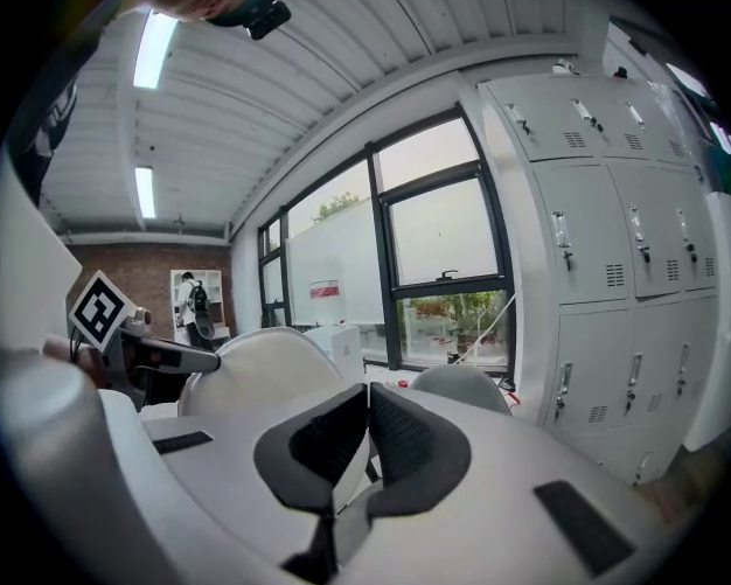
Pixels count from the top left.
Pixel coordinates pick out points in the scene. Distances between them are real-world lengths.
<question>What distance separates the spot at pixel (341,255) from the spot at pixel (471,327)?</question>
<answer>1.46 metres</answer>
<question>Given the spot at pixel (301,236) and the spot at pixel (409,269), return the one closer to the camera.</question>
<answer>the spot at pixel (409,269)</answer>
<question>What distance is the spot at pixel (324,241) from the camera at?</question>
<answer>2.09 metres</answer>
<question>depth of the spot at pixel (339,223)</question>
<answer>1.93 metres</answer>
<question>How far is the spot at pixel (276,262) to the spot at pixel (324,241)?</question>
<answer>1.23 metres</answer>
